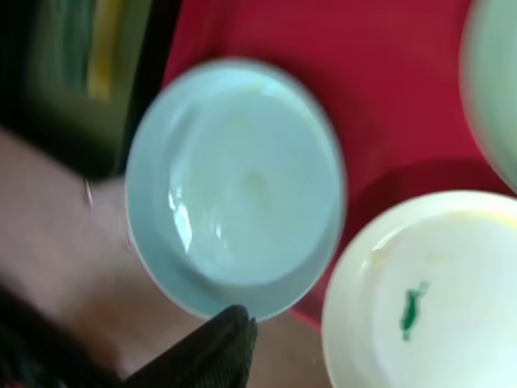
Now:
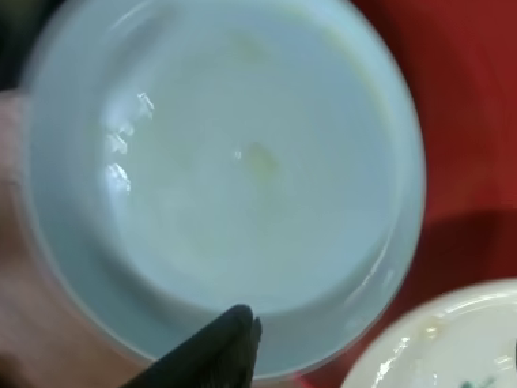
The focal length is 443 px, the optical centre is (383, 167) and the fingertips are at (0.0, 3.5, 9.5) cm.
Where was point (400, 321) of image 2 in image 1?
[353, 256]
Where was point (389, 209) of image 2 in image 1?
[331, 189]
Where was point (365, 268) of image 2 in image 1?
[326, 229]
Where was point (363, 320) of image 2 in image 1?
[327, 258]
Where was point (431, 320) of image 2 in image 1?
[373, 253]
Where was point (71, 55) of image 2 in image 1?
[147, 149]
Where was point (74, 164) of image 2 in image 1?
[157, 212]
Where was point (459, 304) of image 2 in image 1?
[386, 235]
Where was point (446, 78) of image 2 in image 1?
[344, 102]
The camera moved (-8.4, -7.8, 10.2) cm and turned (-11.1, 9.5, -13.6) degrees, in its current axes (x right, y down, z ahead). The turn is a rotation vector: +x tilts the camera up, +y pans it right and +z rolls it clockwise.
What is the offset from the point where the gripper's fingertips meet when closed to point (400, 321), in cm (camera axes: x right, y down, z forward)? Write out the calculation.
In image 1: (353, 256)
Lens distortion: small
Without the rotation = (353, 256) rotated by (11.1, -9.5, 13.6) degrees = (269, 152)
Disparity in y = 152 − 321 = -169 px
Pixels from centre = 152 − 167 = -15 px
Depth = (focal length × move down − pixels from centre × move ahead) ÷ disparity = (443 × (-7.8) − (-15) × 10.2) ÷ (-169) = (-3455.4 − (-153)) ÷ (-169) = -3302.4 ÷ (-169) = 19.5 cm
Right of the camera = (x − centre x) × depth ÷ focal length = (400 − 383) × 19.5 ÷ 443 = 0.7 cm
Down from the camera = (y − centre y) × depth ÷ focal length = (321 − 167) × 19.5 ÷ 443 = 6.8 cm
Offset = (right, down, depth) − fingertips = (0.7, 6.8, 19.5) − (0.0, 3.5, 9.5) = (0.7, 3.3, 10.0) cm
Is that point where the fingertips would close? no
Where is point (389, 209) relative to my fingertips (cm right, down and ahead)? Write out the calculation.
In image 1: (331, 189)
Lens distortion: small
Without the rotation = (331, 189) rotated by (11.1, -9.5, 13.6) degrees = (260, 80)
Disparity in x = 260 − 389 = -129 px
Pixels from centre = 260 − 383 = -123 px
Depth = (focal length × move right − pixels from centre × move ahead) ÷ disparity = (443 × (-8.4) − (-123) × 10.2) ÷ (-129) = (-3721.2 − (-1254.6)) ÷ (-129) = -2466.6 ÷ (-129) = 19.1 cm
Right of the camera = (x − centre x) × depth ÷ focal length = (389 − 383) × 19.1 ÷ 443 = 0.3 cm
Down from the camera = (y − centre y) × depth ÷ focal length = (209 − 167) × 19.1 ÷ 443 = 1.8 cm
Offset = (right, down, depth) − fingertips = (0.3, 1.8, 19.1) − (0.0, 3.5, 9.5) = (0.3, -1.7, 9.6) cm
Is that point where the fingertips would close? no
